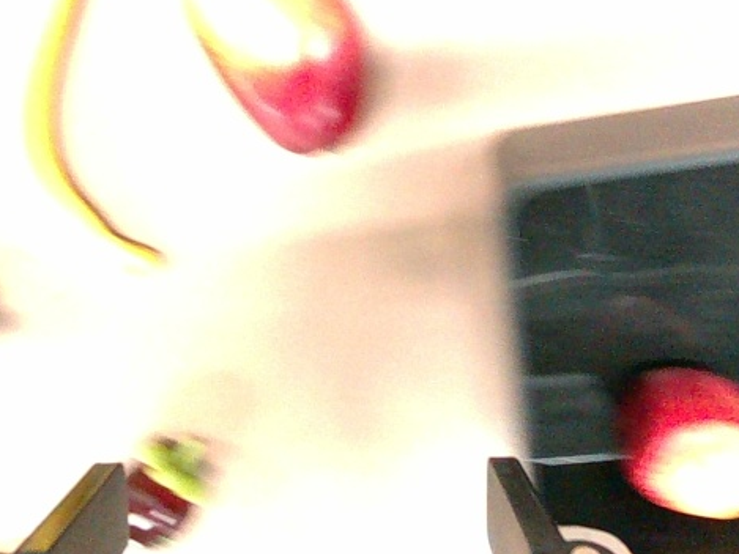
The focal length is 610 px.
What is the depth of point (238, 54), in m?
0.249
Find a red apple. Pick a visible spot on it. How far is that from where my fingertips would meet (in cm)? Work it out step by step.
Where the fingertips would meet: pixel (310, 473), depth ≈ 16.4 cm
Red apple: pixel (706, 452), depth ≈ 31.3 cm
Ahead = object depth - fingertip depth = 31.3 - 16.4 = 14.9 cm
Right of the fingertips ≈ 19.5 cm
Down from the fingertips ≈ 4.6 cm
Total distance = sqrt(ahead^2 + right^2 + down^2) = sqrt(14.9^2 + 19.5^2 + 4.6^2) = 25.0 cm
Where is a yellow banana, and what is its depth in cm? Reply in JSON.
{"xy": [44, 134], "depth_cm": 31.4}
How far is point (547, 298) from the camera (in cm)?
34.3
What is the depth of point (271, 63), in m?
0.247
